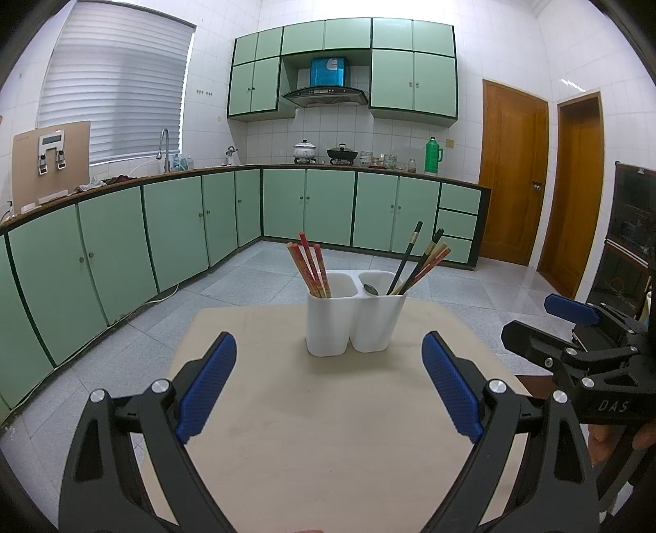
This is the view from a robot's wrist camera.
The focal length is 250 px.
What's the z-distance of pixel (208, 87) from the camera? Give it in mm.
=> 1755 mm
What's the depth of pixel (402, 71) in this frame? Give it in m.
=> 1.589 m
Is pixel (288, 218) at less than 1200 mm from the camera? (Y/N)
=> N
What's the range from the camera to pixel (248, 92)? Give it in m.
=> 2.007 m
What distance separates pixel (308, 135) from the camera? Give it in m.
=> 2.443 m
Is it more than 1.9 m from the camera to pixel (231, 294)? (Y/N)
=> N
